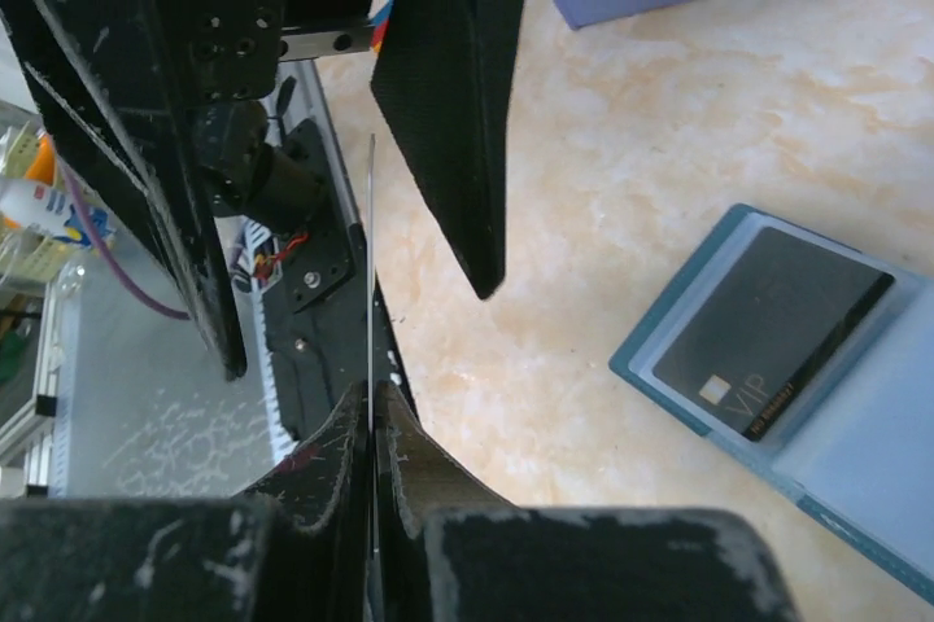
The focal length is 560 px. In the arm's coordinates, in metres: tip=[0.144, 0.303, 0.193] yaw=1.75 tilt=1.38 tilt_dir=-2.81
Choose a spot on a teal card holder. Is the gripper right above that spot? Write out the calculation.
Teal card holder: pixel (864, 442)
Where the gripper would land: (374, 392)
Offset right in the picture ~ 0.105 m
Offset up in the picture ~ 0.002 m
Picture right, in the arm's axes = (cos(yaw), sin(yaw)) = (cos(1.75), sin(1.75)) = (-0.178, 0.984)
Picture up, in the arm's axes = (-sin(yaw), cos(yaw)) = (-0.984, -0.178)
Move = offset right * picture right + offset up * picture up = 0.105 * (-0.178, 0.984) + 0.002 * (-0.984, -0.178) = (-0.021, 0.103) m
Target = tip + move = (0.144, 0.303) + (-0.021, 0.103) = (0.123, 0.406) m
Distance to move = sqrt((-0.021)**2 + 0.103**2) = 0.105 m
Lined up (within 0.02 m)? 0.105 >= 0.02, so no
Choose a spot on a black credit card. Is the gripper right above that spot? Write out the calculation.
Black credit card: pixel (778, 331)
Where the gripper would land: (374, 392)
Offset right in the picture ~ 0.091 m
Offset up in the picture ~ 0.052 m
Picture right, in the arm's axes = (cos(yaw), sin(yaw)) = (cos(1.75), sin(1.75)) = (-0.178, 0.984)
Picture up, in the arm's axes = (-sin(yaw), cos(yaw)) = (-0.984, -0.178)
Move = offset right * picture right + offset up * picture up = 0.091 * (-0.178, 0.984) + 0.052 * (-0.984, -0.178) = (-0.067, 0.080) m
Target = tip + move = (0.144, 0.303) + (-0.067, 0.080) = (0.077, 0.383) m
Distance to move = sqrt((-0.067)**2 + 0.080**2) = 0.104 m
Lined up (within 0.02 m)? 0.104 >= 0.02, so no
